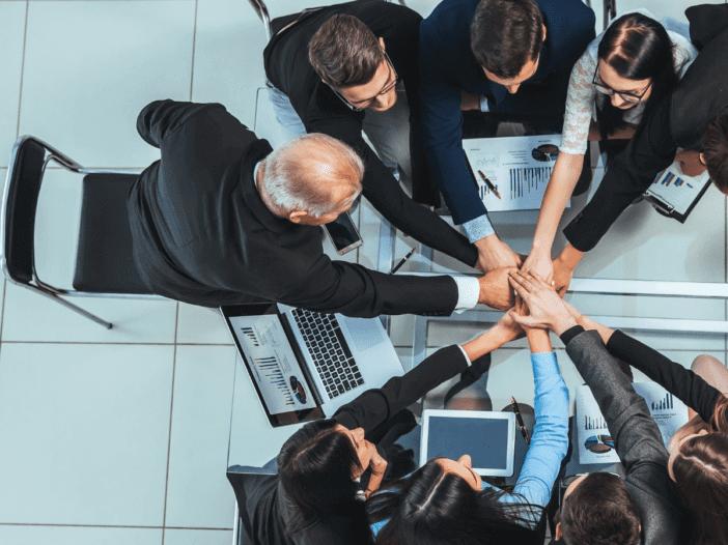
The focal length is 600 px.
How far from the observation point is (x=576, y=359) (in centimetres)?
168

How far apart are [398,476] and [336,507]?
29 cm

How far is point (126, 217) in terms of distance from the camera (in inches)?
84.7

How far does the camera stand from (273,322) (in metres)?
1.87

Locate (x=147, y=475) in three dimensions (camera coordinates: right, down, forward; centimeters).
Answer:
(-94, 88, 259)

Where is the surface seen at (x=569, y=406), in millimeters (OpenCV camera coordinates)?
(615, 401, 1784)

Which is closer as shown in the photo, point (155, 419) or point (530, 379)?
point (530, 379)

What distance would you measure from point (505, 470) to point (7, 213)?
1699mm

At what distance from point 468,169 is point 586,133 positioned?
364 mm

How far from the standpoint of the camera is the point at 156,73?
2.87 m

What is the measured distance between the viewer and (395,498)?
4.74 ft

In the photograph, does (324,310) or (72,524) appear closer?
(324,310)

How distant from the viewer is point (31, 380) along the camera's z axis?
2.69 m

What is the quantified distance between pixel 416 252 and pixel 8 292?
1.96 metres

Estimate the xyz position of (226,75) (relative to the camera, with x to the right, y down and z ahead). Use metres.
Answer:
(-0.65, -0.93, 2.83)

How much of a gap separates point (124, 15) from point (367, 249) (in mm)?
1889

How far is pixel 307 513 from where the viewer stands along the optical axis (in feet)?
4.88

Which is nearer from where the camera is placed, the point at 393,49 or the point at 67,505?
the point at 393,49

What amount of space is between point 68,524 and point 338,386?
1.60 metres

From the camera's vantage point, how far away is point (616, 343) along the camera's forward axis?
1.73 meters

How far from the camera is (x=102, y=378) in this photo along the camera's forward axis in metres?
2.67
